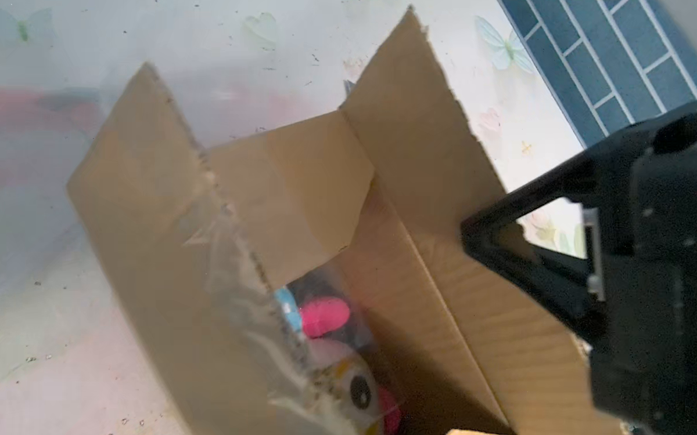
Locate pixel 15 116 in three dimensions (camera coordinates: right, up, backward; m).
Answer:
(-0.249, 0.069, -0.330)

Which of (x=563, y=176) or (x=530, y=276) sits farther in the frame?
(x=530, y=276)

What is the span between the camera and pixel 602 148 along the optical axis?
0.335 feet

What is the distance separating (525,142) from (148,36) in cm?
46.1

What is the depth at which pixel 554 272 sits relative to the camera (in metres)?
0.147

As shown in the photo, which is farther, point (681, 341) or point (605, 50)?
point (605, 50)

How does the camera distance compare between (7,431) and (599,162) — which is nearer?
(599,162)

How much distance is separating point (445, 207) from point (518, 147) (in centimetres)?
40.6

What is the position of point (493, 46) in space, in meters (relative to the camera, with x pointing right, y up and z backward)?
(0.218, 0.233, -0.589)

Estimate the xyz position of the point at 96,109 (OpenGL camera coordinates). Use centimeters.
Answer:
(-20.4, 8.0, -35.2)

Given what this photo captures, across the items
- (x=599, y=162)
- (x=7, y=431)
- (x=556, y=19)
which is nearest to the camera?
(x=599, y=162)

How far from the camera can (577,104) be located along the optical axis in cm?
64.1

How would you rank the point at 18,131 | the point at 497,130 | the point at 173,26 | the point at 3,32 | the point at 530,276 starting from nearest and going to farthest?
the point at 530,276, the point at 18,131, the point at 3,32, the point at 173,26, the point at 497,130

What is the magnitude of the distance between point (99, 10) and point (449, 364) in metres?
0.406

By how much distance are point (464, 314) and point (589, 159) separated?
0.115 m

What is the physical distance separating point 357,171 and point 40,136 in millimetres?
268

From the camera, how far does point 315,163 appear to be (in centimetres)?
20.1

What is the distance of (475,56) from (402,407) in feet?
1.541

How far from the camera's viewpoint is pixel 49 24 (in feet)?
1.193

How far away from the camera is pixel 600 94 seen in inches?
23.93

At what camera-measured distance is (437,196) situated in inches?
7.49

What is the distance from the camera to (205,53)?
16.05 inches

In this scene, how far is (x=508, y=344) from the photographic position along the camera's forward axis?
0.182 m
